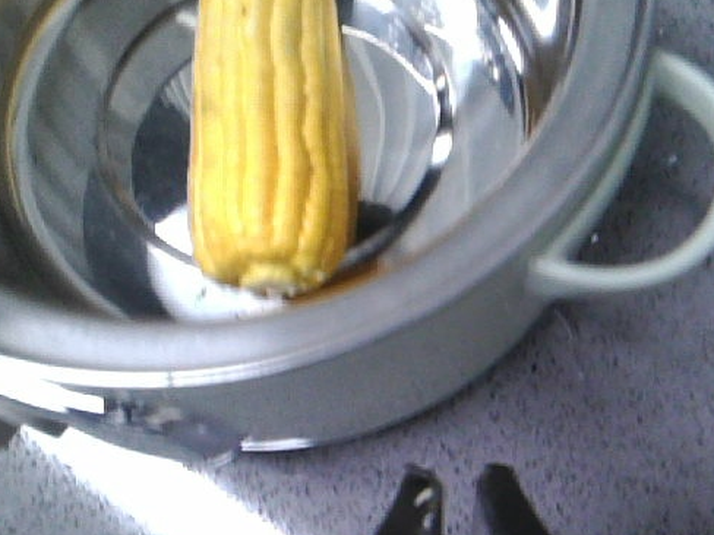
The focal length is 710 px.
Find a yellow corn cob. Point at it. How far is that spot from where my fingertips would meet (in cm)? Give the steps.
Where the fingertips would meet: pixel (459, 520), depth ≈ 11.7 cm
Yellow corn cob: pixel (275, 130), depth ≈ 20.9 cm
Forward = object depth - fingertip depth = 20.9 - 11.7 = 9.2 cm
Right of the fingertips ≈ -5.3 cm
Down from the fingertips ≈ -8.9 cm
Distance = √(forward² + right² + down²) = √(9.2² + (-5.3)² + (-8.9)²) = 13.9 cm
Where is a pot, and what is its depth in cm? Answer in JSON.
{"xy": [476, 218], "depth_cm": 16.6}
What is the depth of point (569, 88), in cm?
17.4
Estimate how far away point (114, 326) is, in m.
0.161
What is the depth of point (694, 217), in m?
0.313
